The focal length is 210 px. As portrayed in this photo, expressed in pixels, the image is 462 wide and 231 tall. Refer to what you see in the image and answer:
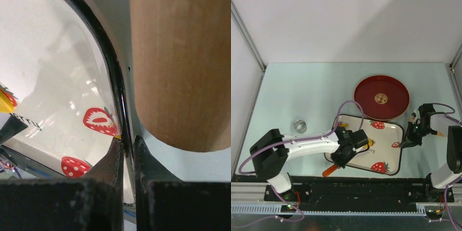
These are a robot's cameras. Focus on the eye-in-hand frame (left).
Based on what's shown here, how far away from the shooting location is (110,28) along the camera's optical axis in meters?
0.091

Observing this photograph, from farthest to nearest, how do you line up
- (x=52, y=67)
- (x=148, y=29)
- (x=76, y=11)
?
(x=52, y=67)
(x=76, y=11)
(x=148, y=29)

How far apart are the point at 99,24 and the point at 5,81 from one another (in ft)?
0.441

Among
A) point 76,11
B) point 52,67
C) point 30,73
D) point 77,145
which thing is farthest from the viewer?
point 77,145

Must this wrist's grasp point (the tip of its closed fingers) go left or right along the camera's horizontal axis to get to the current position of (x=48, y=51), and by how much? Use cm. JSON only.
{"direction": "left", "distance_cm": 5.1}

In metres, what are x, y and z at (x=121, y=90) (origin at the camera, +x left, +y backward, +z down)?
(-0.003, -0.109, -0.013)

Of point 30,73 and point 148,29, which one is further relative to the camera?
point 30,73

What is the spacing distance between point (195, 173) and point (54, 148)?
7.11 inches

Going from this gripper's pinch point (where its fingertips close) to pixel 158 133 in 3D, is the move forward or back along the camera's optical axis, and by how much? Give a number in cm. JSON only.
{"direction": "back", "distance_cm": 8.8}

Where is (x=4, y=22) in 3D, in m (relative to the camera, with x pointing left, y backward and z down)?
(0.066, -0.127, -0.055)

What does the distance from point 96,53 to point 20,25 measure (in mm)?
51

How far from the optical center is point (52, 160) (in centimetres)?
31.3

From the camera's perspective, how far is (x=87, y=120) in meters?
0.167

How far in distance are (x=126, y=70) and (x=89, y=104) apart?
2.12 inches

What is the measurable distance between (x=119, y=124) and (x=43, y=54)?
0.065 metres

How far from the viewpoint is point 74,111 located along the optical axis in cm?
16.8

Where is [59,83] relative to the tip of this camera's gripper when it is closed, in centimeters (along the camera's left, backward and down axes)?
(5.1, -0.1, -4.0)

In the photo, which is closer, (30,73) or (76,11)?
(76,11)

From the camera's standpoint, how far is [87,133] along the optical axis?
18.6 cm

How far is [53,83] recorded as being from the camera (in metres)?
0.153

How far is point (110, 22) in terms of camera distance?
8.9 centimetres

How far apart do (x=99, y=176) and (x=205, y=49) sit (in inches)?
2.38

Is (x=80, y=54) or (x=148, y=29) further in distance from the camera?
(x=80, y=54)

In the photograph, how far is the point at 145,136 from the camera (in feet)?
0.478

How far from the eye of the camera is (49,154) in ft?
0.981

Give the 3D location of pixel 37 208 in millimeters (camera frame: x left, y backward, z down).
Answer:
(12, -33, 14)

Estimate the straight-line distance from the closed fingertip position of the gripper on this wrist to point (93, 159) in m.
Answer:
0.089
